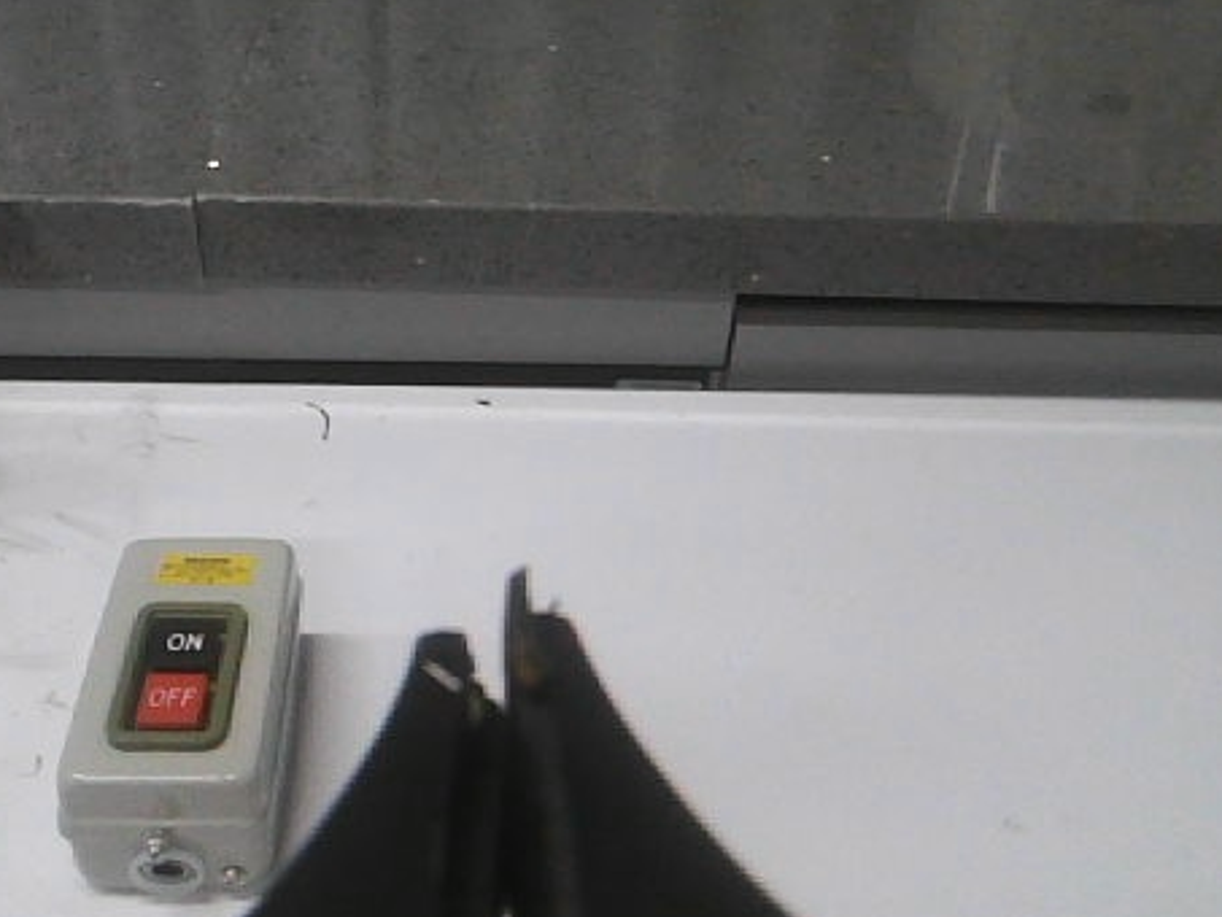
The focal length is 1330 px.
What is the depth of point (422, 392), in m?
0.580
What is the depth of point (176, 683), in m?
0.377
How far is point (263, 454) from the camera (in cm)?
54.5
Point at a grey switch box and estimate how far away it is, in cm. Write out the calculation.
Location: (173, 761)
Endpoints: (159, 896), (195, 539)
Apparent span = √((195 - 159)² + (896 - 539)²) = 359 px
Actual span ≈ 10.6 cm
Distance from the camera = focal length · actual span / apparent span = 1330 · 10.6 / 359 = 39.3 cm
